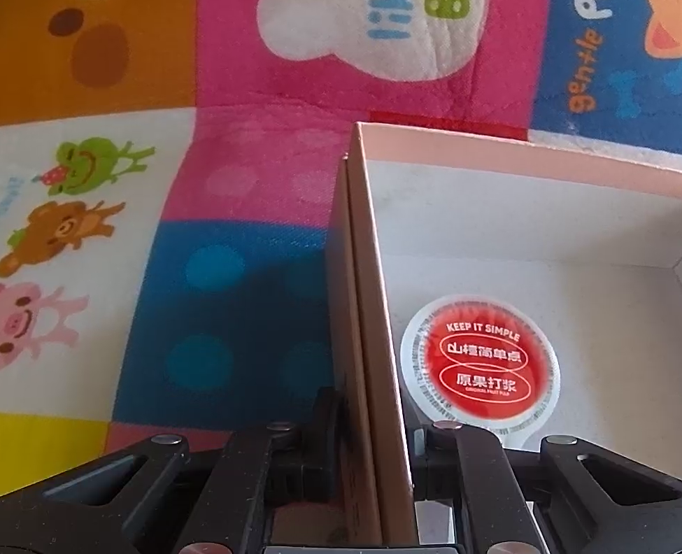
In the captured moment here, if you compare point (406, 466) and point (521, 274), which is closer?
point (406, 466)

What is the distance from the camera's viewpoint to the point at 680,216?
203mm

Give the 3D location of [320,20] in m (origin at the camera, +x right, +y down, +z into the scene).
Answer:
(-0.012, -0.141, 0.262)

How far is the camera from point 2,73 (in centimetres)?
24.9

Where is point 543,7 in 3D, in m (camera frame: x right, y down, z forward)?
(0.117, -0.158, 0.258)

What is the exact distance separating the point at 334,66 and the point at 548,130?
0.137 meters

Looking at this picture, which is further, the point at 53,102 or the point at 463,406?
the point at 53,102

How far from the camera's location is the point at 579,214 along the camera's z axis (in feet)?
0.664

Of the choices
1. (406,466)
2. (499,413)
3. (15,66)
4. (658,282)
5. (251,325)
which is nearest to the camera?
(406,466)

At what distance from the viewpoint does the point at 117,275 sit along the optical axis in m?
0.205

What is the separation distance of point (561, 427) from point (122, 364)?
16.5 cm

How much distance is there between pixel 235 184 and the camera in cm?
24.1

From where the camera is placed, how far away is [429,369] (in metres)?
0.176

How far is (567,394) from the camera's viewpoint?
18.8cm

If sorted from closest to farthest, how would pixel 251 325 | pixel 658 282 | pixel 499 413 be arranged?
pixel 499 413 < pixel 251 325 < pixel 658 282

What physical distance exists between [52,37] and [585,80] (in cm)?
32.2

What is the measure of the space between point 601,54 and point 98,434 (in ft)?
1.074

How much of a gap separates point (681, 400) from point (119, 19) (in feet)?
1.129

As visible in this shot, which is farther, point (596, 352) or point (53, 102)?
point (53, 102)

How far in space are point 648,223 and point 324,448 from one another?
0.616ft

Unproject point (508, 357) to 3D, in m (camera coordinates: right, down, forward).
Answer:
(0.061, 0.030, 0.182)

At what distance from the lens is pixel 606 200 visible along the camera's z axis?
0.199 m

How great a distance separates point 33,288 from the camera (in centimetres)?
20.2
